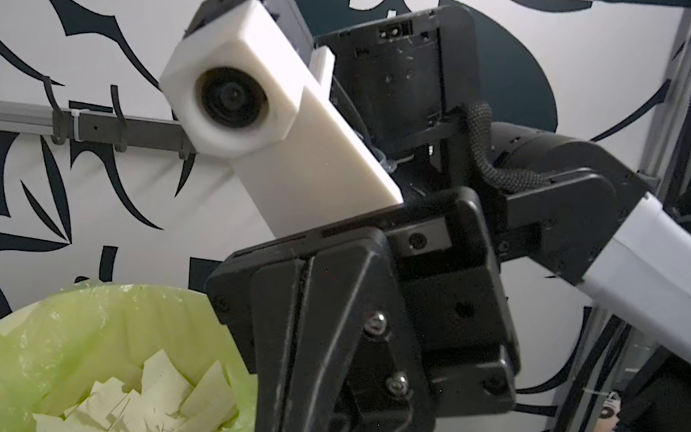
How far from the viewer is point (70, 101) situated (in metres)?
0.543

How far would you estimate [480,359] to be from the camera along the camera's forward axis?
165 mm

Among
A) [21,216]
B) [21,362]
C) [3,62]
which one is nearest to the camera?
[21,362]

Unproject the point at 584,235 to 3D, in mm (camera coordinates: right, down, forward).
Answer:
(117, 11, 267)

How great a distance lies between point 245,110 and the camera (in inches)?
5.59

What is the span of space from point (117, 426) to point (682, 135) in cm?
66.4

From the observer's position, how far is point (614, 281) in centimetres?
28.6

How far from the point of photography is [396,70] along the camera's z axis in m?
0.221

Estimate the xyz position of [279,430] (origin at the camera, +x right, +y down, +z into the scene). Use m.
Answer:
(-0.017, 0.050, 0.113)

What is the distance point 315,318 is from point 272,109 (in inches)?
2.31

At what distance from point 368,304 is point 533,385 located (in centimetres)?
64.8

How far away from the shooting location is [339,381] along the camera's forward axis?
0.415 ft

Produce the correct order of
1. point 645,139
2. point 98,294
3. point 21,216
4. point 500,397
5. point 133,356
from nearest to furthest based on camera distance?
point 500,397 < point 98,294 < point 133,356 < point 21,216 < point 645,139

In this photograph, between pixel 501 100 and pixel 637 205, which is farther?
pixel 501 100

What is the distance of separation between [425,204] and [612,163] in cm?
14.9

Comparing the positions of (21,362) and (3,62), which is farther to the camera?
(3,62)

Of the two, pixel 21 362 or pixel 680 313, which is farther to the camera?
pixel 21 362

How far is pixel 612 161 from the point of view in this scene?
27.0cm

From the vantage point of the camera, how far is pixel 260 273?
156 mm

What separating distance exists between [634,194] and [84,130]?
52.9 cm

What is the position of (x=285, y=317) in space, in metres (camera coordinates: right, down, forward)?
(-0.018, 0.028, 0.137)

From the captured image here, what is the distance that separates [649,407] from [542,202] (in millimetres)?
212

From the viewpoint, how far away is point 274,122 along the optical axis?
0.143 meters
